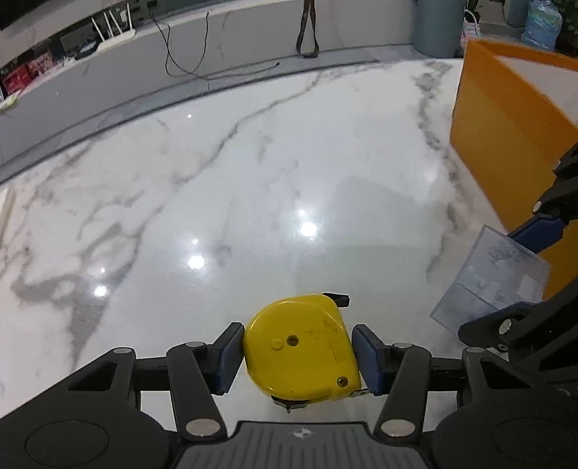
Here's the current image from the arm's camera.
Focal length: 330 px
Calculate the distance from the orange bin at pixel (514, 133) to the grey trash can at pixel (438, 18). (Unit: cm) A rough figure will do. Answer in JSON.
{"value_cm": 154}
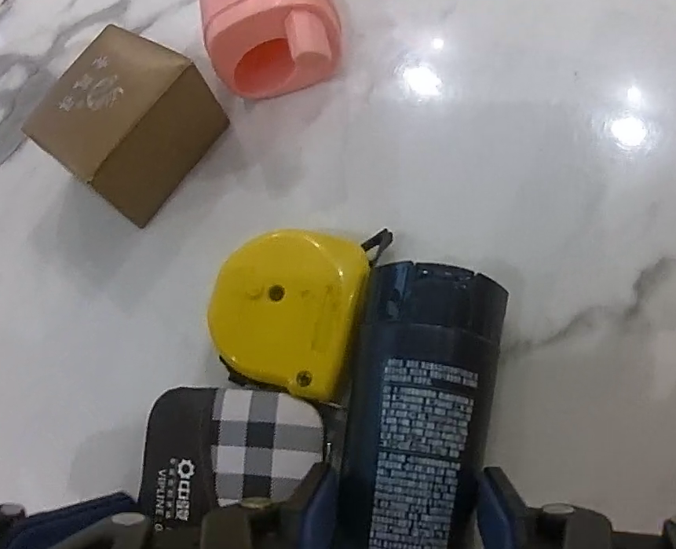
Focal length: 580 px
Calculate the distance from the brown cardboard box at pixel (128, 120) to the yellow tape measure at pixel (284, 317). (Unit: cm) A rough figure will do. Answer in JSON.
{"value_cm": 9}
